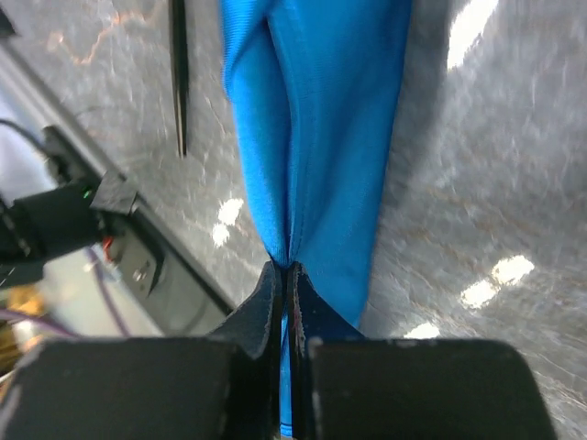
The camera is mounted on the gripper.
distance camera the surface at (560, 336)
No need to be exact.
approx. 6 in
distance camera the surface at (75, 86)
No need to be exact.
approx. 12 in
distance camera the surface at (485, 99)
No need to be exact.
approx. 5 in
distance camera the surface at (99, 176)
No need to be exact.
approx. 13 in
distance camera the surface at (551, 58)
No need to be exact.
approx. 4 in
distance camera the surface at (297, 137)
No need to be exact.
approx. 5 in
